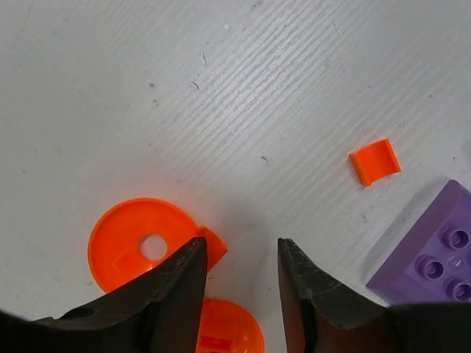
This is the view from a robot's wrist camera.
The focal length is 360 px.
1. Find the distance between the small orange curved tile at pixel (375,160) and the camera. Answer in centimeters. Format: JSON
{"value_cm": 15.7}
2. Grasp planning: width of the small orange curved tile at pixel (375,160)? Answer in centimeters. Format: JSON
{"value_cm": 1.8}
